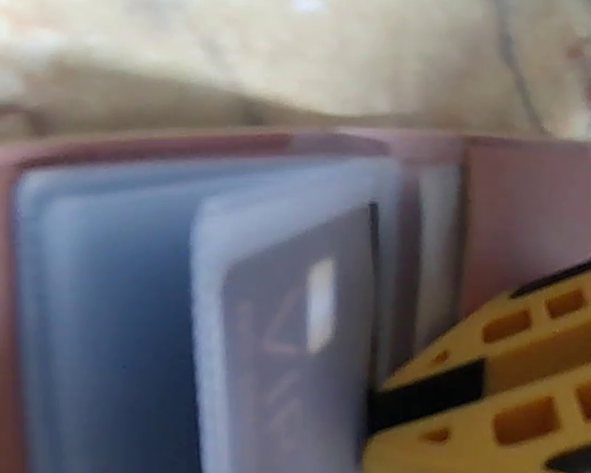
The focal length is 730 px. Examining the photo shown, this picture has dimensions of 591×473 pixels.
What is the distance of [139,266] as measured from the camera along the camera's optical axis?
0.089 meters

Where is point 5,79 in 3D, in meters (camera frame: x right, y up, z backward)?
(-0.034, 0.020, -0.080)

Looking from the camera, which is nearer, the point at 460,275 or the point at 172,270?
the point at 172,270

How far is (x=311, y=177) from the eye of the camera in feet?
0.320

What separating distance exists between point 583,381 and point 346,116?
2.27 inches

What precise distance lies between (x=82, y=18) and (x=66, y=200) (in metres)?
0.024

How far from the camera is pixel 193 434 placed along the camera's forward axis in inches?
3.85

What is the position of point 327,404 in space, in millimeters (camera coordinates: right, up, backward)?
(5, -24, -101)

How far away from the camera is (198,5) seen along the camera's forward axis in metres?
0.097

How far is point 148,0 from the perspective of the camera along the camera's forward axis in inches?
3.62

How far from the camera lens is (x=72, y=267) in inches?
3.27

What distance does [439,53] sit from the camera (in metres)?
0.136

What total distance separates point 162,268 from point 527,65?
0.110 m

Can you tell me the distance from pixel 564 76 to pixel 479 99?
0.043 meters

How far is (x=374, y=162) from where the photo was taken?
11.5 cm

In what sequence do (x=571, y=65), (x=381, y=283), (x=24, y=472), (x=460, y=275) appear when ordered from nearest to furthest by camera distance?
(x=24, y=472) → (x=381, y=283) → (x=460, y=275) → (x=571, y=65)

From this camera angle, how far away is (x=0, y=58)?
0.079 m

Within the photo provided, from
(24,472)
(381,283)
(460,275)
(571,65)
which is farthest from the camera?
(571,65)

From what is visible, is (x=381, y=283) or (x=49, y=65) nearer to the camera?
(x=49, y=65)

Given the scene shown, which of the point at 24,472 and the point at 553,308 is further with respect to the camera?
the point at 553,308

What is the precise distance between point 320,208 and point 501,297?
0.055 m

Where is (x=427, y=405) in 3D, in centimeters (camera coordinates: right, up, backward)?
(2.2, -2.7, -11.5)
